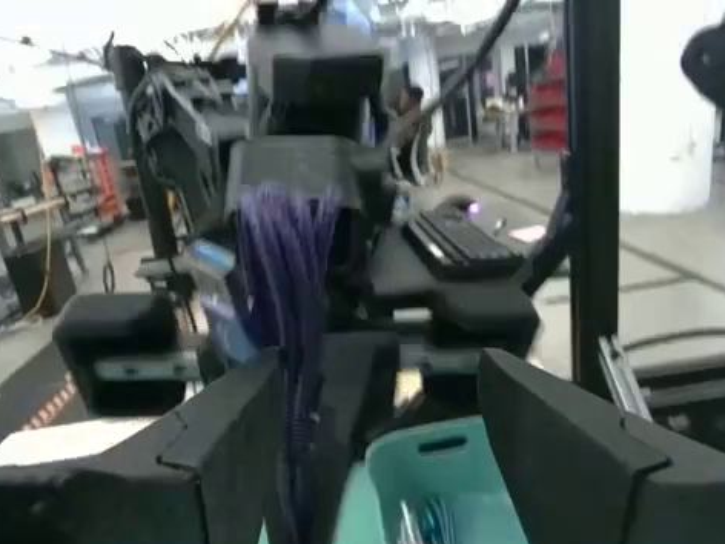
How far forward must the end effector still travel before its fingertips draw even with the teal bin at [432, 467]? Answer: 0.305 m
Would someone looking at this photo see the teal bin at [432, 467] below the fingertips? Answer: yes
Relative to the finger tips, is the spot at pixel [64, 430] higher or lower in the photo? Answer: lower
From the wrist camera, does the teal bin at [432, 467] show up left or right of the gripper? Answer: right
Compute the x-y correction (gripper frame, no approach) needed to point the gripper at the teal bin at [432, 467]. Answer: right: 0.081 m / down: 0.286 m
